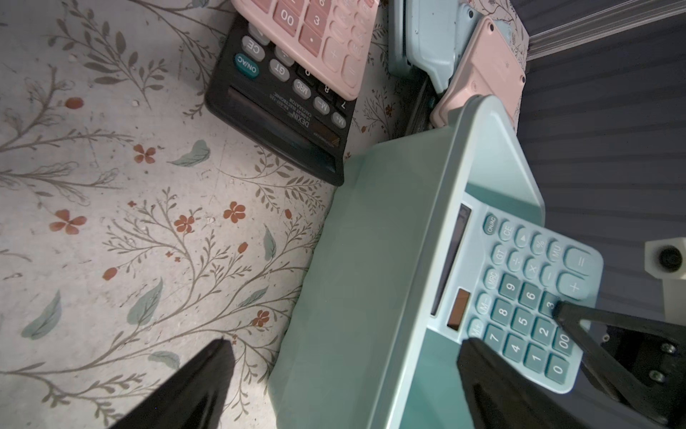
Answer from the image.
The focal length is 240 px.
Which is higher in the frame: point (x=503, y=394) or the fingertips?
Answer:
In the frame, the fingertips appear higher than point (x=503, y=394).
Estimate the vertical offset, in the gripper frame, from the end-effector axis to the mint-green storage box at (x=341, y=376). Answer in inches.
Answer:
Move 2.6 in down.
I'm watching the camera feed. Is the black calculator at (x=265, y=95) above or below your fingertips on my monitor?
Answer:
In the image, the black calculator at (x=265, y=95) is above the fingertips.
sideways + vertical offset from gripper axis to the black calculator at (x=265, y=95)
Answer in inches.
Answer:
Move the gripper 2.2 in to the left and 3.2 in up.
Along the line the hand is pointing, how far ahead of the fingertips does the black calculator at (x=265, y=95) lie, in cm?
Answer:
13.5 cm ahead.
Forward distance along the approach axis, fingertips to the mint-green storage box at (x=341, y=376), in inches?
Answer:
Something like 1.2 in.
